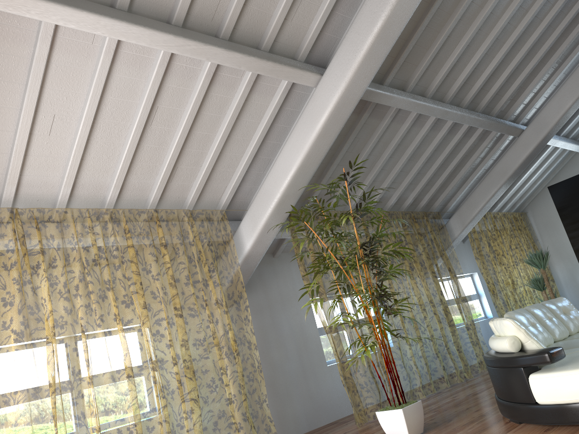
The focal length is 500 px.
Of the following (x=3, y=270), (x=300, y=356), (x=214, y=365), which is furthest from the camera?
(x=3, y=270)

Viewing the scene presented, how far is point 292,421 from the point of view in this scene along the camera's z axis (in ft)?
19.8

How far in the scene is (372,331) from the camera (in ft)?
16.0

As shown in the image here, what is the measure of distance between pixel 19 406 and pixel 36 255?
10.0 ft

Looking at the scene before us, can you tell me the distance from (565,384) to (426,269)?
8414 mm

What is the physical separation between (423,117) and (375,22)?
8.27 feet

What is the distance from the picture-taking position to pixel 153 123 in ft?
14.2

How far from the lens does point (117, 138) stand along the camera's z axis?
426 centimetres

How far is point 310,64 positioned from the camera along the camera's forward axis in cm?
479

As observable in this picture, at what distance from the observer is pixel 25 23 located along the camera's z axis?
10.7 ft

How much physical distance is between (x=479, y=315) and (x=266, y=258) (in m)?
5.39

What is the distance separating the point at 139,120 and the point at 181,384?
6771 millimetres

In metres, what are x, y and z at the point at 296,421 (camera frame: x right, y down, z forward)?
(0.09, 2.48, 6.09)

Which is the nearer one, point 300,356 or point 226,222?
point 300,356

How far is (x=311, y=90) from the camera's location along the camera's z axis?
504 cm

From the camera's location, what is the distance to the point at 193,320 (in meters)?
10.1

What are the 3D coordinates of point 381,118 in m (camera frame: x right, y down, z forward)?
(1.10, -1.17, 5.97)

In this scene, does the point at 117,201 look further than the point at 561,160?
No

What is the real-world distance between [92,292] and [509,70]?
347 inches

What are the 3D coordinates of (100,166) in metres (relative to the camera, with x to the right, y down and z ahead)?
(-1.64, -0.44, 4.37)

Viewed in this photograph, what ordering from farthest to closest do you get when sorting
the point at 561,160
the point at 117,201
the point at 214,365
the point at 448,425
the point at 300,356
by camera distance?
the point at 561,160, the point at 214,365, the point at 300,356, the point at 117,201, the point at 448,425

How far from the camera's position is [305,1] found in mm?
4258

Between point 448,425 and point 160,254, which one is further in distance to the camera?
point 160,254
